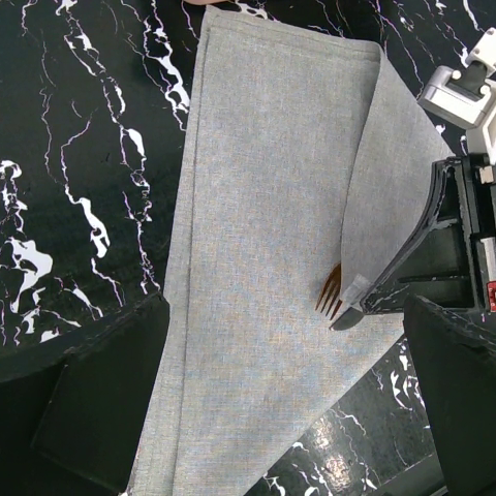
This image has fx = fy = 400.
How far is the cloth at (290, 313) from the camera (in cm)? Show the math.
Physical size ≈ 41.3 cm
Opposite edges: (267, 470), (333, 38)
Size in the image = √((333 - 267)² + (470 - 38)²) = 437 px
Distance = focal length × physical size / size in the image = 400 × 41.3 / 437 = 37.8 cm
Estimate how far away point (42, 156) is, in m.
0.330
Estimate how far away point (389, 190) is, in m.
0.398
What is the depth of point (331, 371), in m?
0.355
